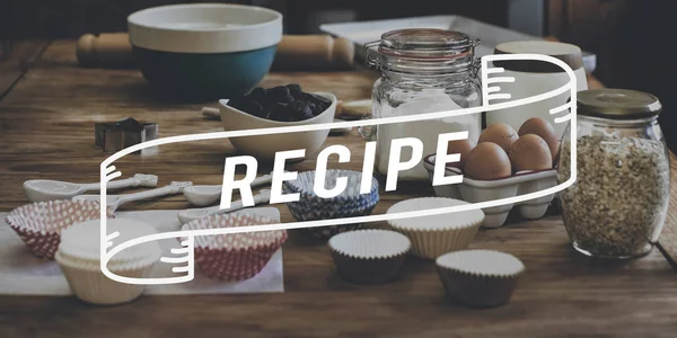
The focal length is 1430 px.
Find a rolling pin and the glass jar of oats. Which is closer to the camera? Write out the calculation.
Rolling pin: pixel (283, 55), depth: about 204.7 cm
Glass jar of oats: pixel (614, 175), depth: about 126.0 cm
Compare the depths: 126.0 < 204.7
Closer: glass jar of oats
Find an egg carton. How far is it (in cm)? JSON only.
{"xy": [500, 192], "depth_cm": 135.7}
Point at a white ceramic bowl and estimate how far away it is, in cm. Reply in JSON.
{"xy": [275, 140], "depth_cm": 153.5}
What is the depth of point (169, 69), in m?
1.80
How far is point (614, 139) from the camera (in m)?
1.28
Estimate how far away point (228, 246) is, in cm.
123.7
